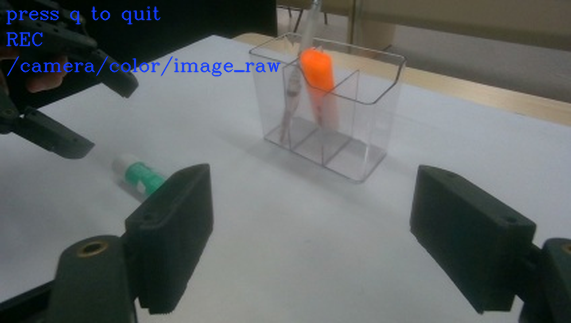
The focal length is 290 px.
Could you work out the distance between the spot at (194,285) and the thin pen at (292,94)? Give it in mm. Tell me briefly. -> 174 millimetres
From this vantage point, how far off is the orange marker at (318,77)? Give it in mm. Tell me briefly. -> About 233 millimetres.
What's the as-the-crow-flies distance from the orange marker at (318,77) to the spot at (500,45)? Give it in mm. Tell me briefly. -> 2502 millimetres
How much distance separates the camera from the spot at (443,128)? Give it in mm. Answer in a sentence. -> That's 329 millimetres.
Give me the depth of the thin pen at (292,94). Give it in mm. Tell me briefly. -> About 261 millimetres from the camera.
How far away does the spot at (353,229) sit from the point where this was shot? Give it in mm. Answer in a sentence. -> I'd say 239 millimetres.
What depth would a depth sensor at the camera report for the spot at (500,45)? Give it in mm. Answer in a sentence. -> It's about 2075 millimetres away.
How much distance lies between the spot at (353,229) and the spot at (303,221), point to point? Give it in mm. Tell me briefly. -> Best guess: 41 millimetres.
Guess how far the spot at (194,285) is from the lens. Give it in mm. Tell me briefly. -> Looks like 212 millimetres.
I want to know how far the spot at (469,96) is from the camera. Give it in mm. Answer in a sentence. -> It's 415 millimetres away.
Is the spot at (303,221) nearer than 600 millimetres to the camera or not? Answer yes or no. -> Yes
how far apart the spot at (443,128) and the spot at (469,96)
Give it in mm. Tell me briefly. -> Somewhere around 132 millimetres.
